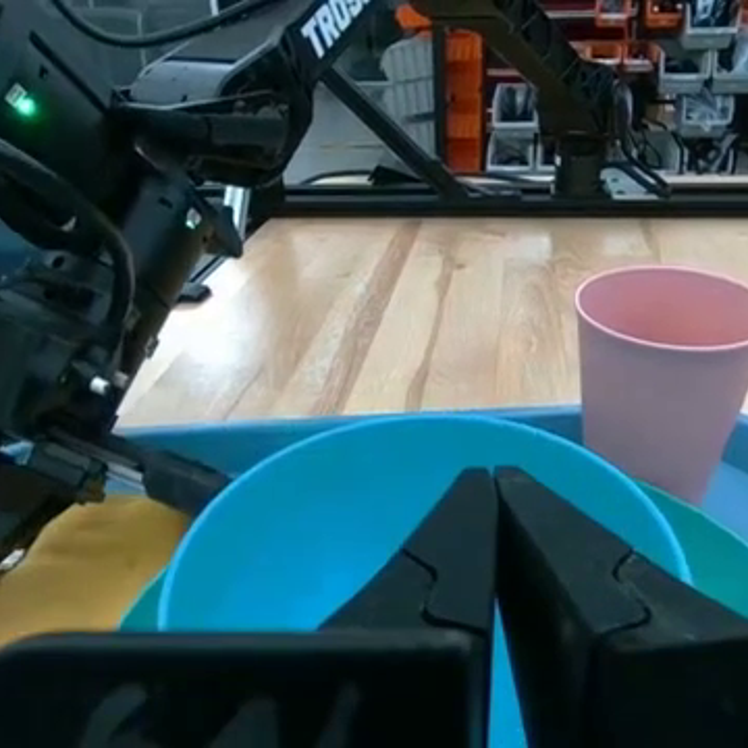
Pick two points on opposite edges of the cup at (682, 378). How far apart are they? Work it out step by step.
Physical span ≈ 6.9 cm
Endpoints: (581, 336), (740, 403)
Span in pixels = √((740 − 581)² + (403 − 336)²) = 173 px
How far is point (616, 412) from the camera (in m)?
0.287
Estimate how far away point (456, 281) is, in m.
0.596
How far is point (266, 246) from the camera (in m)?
0.704
